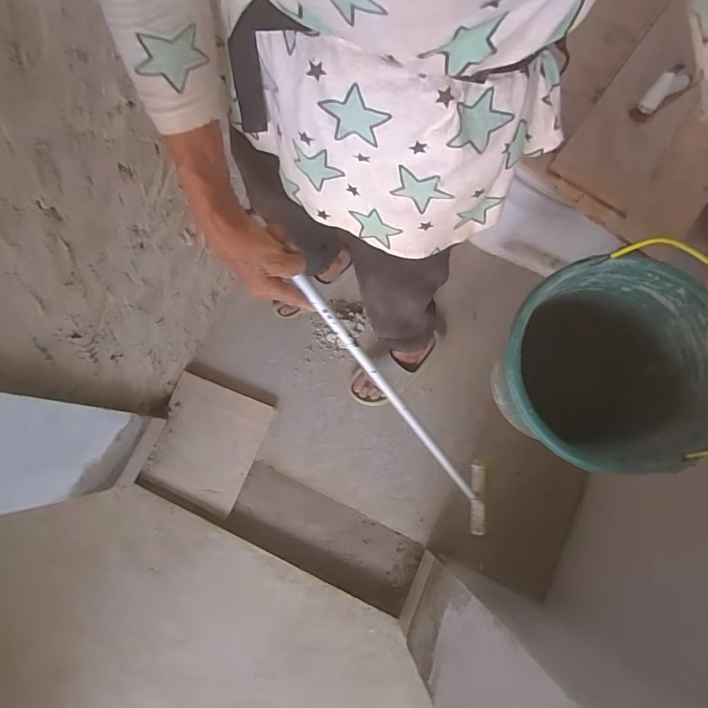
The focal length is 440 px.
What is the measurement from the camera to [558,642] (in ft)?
3.214

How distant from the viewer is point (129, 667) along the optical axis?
3.077 ft

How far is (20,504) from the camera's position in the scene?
0.654m

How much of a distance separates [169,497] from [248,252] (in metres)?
0.821

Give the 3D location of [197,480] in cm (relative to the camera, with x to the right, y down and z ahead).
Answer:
(-37.9, 30.6, 107.1)

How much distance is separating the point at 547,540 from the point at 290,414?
70.2cm

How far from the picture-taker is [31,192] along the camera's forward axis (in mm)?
474

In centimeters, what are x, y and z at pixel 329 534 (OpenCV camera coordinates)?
(-5.9, 43.9, 107.9)

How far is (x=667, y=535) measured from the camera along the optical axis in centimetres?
91.2

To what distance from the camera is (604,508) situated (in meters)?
1.041

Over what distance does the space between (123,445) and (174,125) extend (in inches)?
28.30

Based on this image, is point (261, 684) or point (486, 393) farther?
point (486, 393)

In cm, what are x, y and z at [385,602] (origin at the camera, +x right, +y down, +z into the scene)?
(7.3, 58.0, 103.3)

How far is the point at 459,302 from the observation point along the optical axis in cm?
119.3

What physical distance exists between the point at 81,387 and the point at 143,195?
0.317 meters

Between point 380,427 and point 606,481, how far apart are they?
554 mm

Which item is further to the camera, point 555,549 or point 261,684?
point 555,549

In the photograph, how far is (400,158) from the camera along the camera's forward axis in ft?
1.282

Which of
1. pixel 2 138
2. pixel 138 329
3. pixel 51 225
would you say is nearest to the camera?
pixel 2 138

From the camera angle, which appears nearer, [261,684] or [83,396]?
[83,396]

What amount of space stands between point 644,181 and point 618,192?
0.069m

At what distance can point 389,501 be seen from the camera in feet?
3.582

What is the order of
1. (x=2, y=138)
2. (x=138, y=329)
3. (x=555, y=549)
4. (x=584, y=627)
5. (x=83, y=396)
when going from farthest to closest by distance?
(x=555, y=549) > (x=584, y=627) > (x=138, y=329) > (x=83, y=396) > (x=2, y=138)
